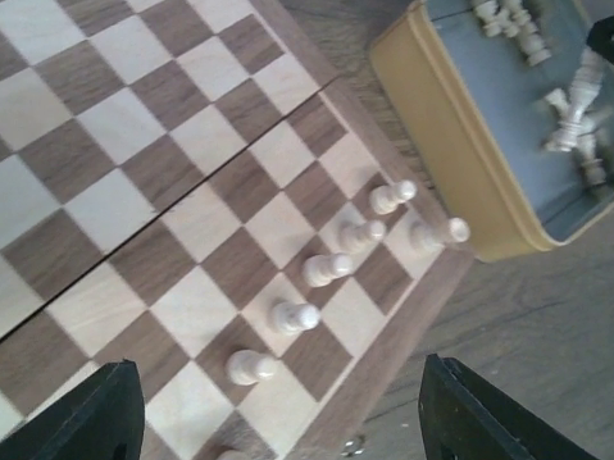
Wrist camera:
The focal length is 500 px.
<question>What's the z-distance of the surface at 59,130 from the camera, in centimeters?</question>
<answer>Around 21.5 centimeters.</answer>
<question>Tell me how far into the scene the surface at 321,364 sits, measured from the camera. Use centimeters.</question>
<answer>Around 25.3 centimeters.</answer>
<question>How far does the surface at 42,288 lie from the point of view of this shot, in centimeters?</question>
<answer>Around 19.8 centimeters.</answer>
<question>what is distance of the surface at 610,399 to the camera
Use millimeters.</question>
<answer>Around 393 millimeters.</answer>
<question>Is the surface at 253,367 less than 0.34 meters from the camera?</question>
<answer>Yes.</answer>
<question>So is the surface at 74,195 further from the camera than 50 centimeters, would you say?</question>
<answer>No.</answer>
